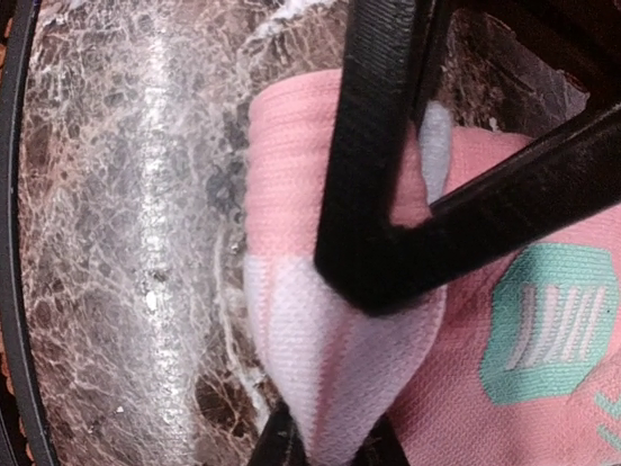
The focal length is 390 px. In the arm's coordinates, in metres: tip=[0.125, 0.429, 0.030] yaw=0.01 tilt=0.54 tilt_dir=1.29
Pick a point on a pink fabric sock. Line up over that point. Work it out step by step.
Pink fabric sock: at (521, 379)
Going straight down, the gripper lands at: (329, 408)
Error right in the image ~ 0.053 m
Error up in the image ~ -0.001 m
Image right, in the arm's axes = (cos(yaw), sin(yaw)) = (cos(0.01), sin(0.01)) = (1.000, 0.010)
Image up, in the arm's axes = (-sin(yaw), cos(yaw)) = (-0.010, 1.000)
Move = error right * image right + error up * image up = 0.053 * (1.000, 0.010) + (-0.001) * (-0.010, 1.000) = (0.053, 0.000) m
Goal = tip + move = (0.125, 0.429) + (0.053, 0.000) = (0.178, 0.429) m
Distance to move = sqrt(0.053**2 + 0.000**2) = 0.053 m
Lined up already (within 0.02 m)? 0.053 >= 0.02, so no
